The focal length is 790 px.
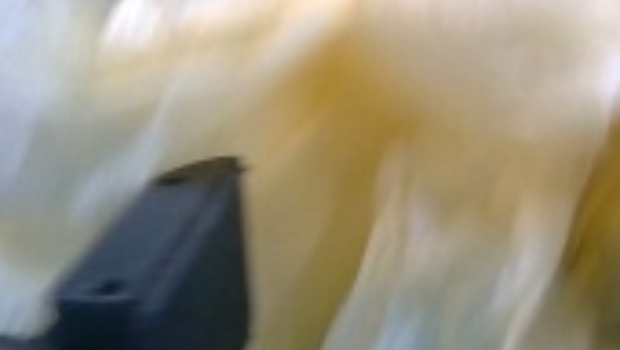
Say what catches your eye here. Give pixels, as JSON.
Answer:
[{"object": "yellow bag", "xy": [479, 133]}]

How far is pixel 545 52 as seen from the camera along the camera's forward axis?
0.11 metres

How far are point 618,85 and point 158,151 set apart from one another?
7.3 cm

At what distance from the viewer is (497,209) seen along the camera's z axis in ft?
0.38

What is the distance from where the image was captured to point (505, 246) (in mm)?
114

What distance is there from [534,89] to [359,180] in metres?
0.03

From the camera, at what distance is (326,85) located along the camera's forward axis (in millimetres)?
130

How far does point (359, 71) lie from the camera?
12.6 centimetres

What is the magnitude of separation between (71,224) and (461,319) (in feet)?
0.22

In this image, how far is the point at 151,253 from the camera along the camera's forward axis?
0.09 metres

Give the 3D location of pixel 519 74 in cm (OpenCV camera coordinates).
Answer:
(3.0, -1.4, 11.2)

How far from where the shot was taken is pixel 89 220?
0.443 feet

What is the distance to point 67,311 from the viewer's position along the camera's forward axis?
7.7cm

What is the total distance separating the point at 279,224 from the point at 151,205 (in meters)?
0.03

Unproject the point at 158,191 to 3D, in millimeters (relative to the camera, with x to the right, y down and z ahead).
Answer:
(-19, 2, 104)
